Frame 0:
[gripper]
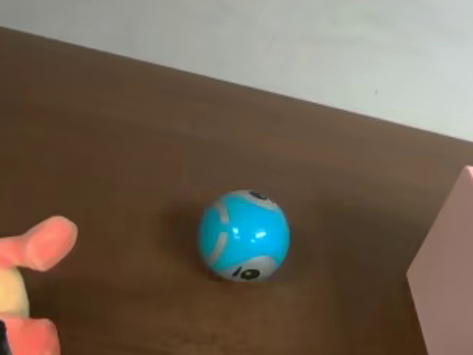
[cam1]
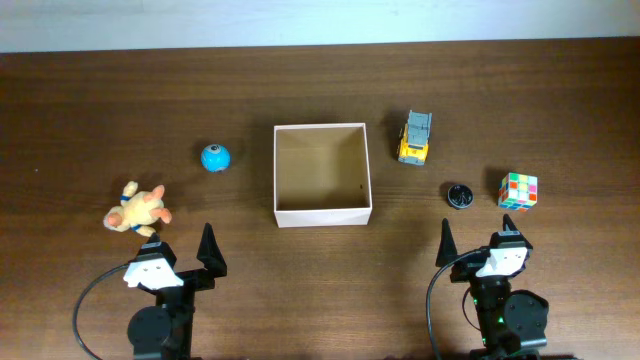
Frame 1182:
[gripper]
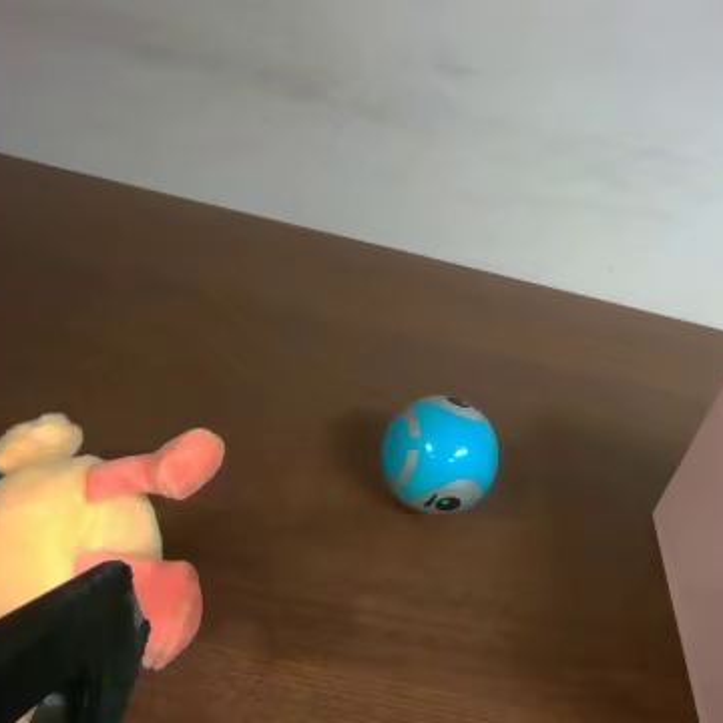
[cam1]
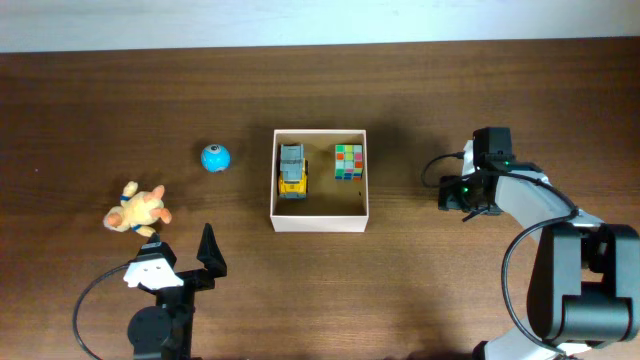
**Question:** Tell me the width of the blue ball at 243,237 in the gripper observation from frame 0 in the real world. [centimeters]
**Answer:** The width of the blue ball at 243,237 in the gripper observation from frame 0 is 5.8 centimetres.

